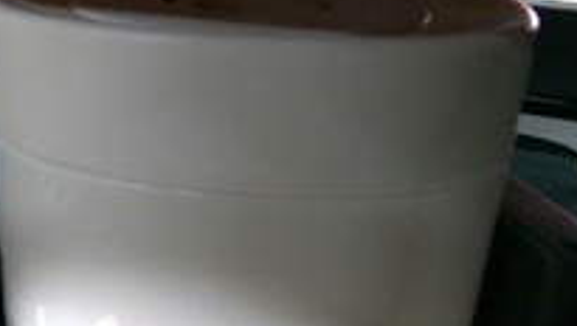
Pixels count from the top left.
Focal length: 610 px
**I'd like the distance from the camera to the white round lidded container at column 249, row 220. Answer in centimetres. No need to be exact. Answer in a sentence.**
Seen from the camera, the white round lidded container at column 249, row 220 lies at a depth of 6cm.

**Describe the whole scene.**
A white, rounded cup-like object fills most of this blurry close-up, with a thin line running around its side and a glossy reddish-brown area at its top. Dark, indistinct shapes are visible behind it on the right.

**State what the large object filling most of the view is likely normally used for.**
Probably holding food, drink or other contents.

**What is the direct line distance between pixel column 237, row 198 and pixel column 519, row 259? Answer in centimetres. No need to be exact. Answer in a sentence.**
As the crow flies, pixel column 237, row 198 to pixel column 519, row 259 is 4cm.

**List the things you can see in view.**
There is a white cup-like object with a reddish-brown top, and some dark, unclear shapes in the background.

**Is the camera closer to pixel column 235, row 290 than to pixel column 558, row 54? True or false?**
True

